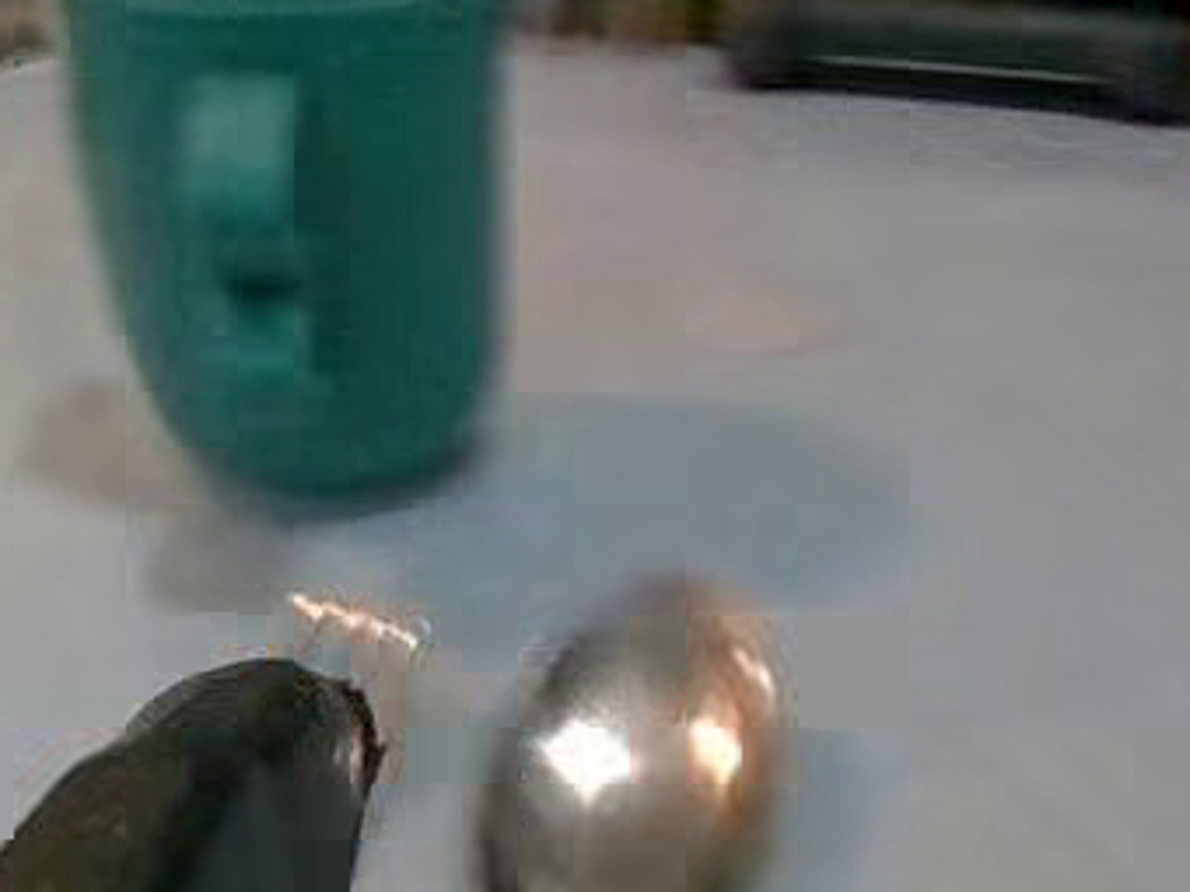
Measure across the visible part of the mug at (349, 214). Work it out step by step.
True size ≈ 7.1 cm
Edges: (93, 211), (499, 216)
Size in pixels = √((499 − 93)² + (216 − 211)²) = 406 px
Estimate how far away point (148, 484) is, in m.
0.286
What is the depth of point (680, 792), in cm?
18.3
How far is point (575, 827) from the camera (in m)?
0.181
